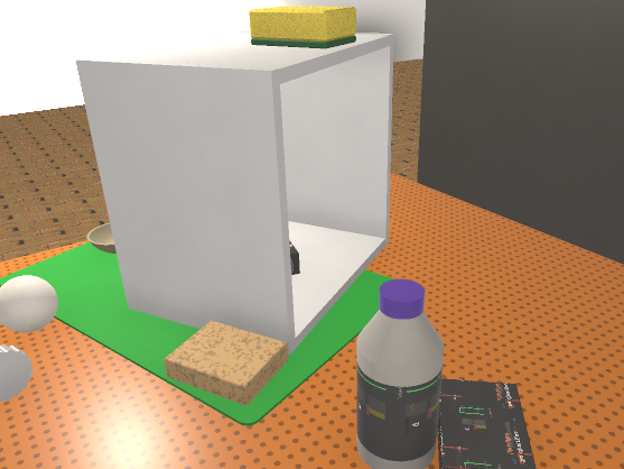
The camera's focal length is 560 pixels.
How far does the box located at (484, 441) lie from the point of view of this shot? -> 39.3 cm
Of the point at (447, 387) and the point at (221, 337), which one is farther from the camera? -> The point at (221, 337)
Measure the sponge located at (303, 26) to the point at (366, 176), straight line. -> 22.3 cm
Depth estimate for the point at (366, 176), please. -> 70.6 cm
Identify whichever of the sponge located at (303, 26) and the point at (448, 395) lies farther from the camera. -> The sponge located at (303, 26)
Where along the depth axis is the point at (213, 187), counting from the camera? -> 49.3 cm
What's the distance to the point at (409, 337) from the camera position? -> 36.3 cm
